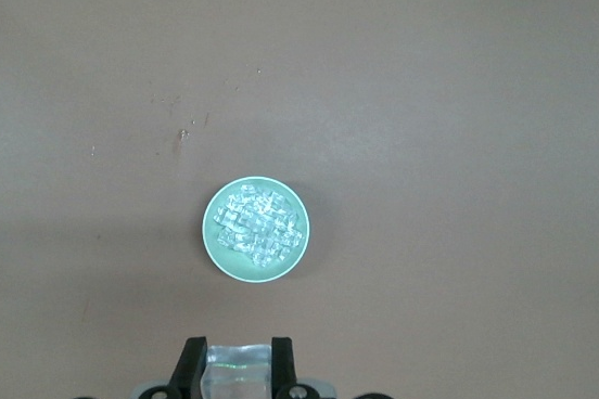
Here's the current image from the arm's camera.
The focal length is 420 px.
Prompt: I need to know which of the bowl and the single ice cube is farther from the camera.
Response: the bowl

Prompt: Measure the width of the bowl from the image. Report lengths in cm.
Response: 13.9 cm

